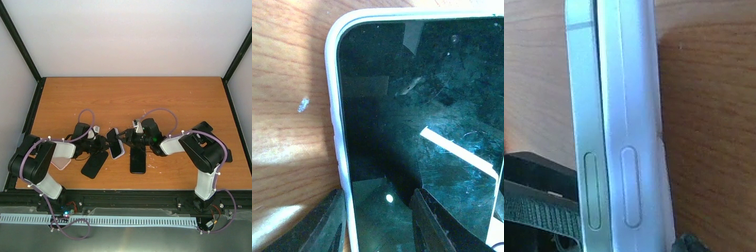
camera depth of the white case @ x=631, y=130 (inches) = 3.9
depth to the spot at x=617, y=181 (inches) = 3.9
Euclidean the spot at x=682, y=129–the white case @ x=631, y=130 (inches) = 2.5
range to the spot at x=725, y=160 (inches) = 5.6
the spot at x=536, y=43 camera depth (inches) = 11.3
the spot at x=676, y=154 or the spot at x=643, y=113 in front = spot at x=643, y=113
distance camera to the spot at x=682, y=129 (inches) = 6.3
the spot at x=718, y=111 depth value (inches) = 5.7
